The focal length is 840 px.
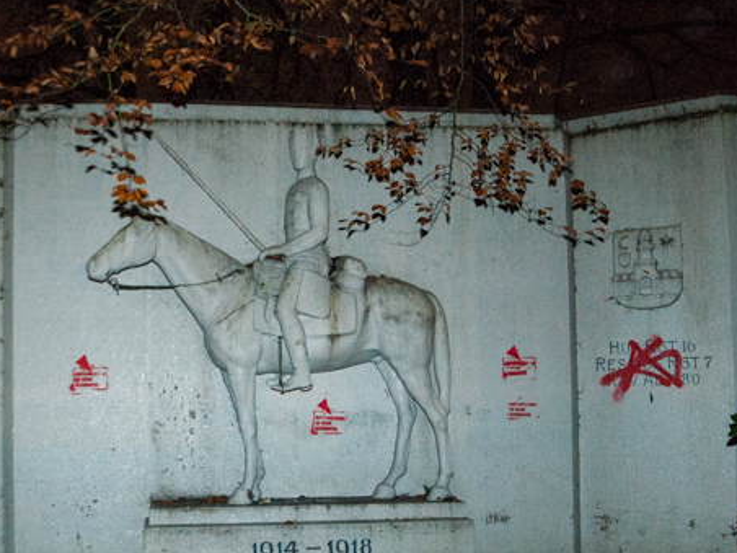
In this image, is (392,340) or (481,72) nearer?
(392,340)

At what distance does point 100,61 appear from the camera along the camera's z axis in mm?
5883

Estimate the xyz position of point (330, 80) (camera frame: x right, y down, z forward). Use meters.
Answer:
(-0.57, -2.77, 12.19)

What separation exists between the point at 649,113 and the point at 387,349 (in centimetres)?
307

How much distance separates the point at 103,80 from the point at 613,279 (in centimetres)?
614

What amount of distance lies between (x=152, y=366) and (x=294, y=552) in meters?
1.90

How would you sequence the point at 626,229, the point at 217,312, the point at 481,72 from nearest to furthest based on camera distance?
the point at 217,312
the point at 626,229
the point at 481,72

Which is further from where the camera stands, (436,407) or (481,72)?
(481,72)

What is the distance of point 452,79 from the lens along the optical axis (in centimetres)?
1046

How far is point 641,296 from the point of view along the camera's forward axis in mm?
7327

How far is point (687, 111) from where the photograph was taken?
24.3 ft

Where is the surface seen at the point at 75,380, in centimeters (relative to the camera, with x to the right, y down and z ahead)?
(-236, 84, 653)

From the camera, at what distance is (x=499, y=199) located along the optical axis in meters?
7.19

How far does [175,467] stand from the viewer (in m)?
6.59

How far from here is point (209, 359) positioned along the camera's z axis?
6720mm

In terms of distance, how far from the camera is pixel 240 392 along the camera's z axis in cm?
627

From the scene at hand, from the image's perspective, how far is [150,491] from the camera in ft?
21.4

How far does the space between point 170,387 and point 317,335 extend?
135 centimetres

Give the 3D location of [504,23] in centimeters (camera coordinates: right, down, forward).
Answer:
(107, -202, 709)

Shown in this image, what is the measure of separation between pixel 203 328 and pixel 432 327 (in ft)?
5.99

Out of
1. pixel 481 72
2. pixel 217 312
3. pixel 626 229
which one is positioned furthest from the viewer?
pixel 481 72

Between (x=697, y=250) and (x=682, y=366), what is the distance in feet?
3.12
